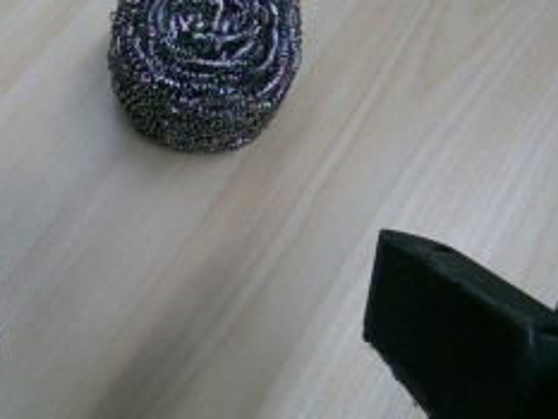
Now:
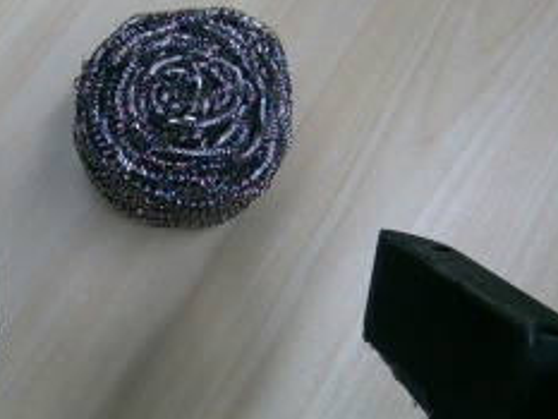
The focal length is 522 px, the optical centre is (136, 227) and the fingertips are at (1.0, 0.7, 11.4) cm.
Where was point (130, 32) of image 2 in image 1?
out of view
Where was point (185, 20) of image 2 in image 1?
out of view
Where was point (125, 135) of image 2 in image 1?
[155, 49]
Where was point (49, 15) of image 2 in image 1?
out of view
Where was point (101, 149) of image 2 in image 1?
[134, 64]
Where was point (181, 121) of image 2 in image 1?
[205, 36]
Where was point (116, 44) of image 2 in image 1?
out of view
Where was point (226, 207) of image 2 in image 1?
[242, 120]
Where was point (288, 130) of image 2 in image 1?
[298, 55]
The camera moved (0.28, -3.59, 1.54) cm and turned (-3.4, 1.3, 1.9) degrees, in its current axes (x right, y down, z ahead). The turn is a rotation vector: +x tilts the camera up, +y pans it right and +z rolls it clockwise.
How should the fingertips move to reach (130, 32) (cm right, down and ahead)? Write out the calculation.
Same point in image 1: out of view, so can't triangulate
Depth by eye: about 13.5 cm
Right of the camera = (x - centre x) * depth / focal length = (130 - 136) * 13.5 / 522 = -0.2 cm
Down from the camera = (y - centre y) * depth / focal length = (32 - 227) * 13.5 / 522 = -5.0 cm
From the fingertips = (right, down, depth) - fingertips = (-0.2, -5.0, 13.5) - (1.0, 0.7, 11.4) = (-1.2, -5.7, 2.1) cm
Between the fingers? no
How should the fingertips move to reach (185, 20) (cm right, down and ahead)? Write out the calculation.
Same point in image 1: out of view, so can't triangulate
Depth by eye: about 13.3 cm
Right of the camera = (x - centre x) * depth / focal length = (185 - 136) * 13.3 / 522 = 1.2 cm
Down from the camera = (y - centre y) * depth / focal length = (20 - 227) * 13.3 / 522 = -5.3 cm
From the fingertips = (right, down, depth) - fingertips = (1.2, -5.3, 13.3) - (1.0, 0.7, 11.4) = (0.2, -6.0, 1.9) cm
Between the fingers? no
